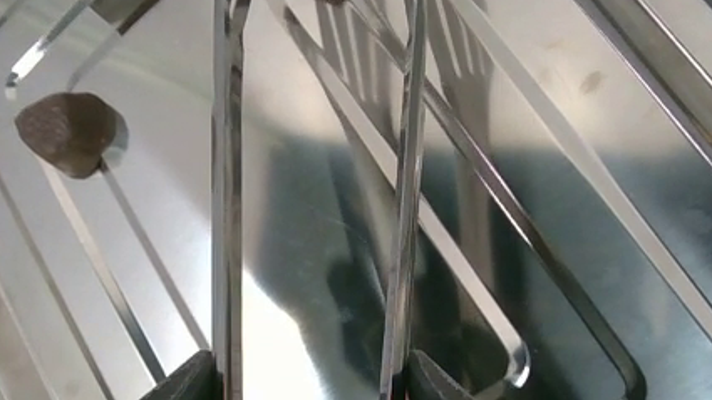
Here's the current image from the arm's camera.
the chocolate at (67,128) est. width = 3cm
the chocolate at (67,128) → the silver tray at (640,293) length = 19cm
